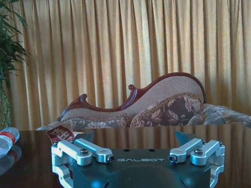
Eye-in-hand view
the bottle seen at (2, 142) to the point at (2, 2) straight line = 2.06 m
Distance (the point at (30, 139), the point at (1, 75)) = 1.67 m
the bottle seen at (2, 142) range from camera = 0.53 m
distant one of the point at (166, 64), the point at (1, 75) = The point at (166, 64)
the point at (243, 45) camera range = 2.33 m
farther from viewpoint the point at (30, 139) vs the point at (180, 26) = The point at (180, 26)
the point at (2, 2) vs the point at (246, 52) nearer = The point at (2, 2)
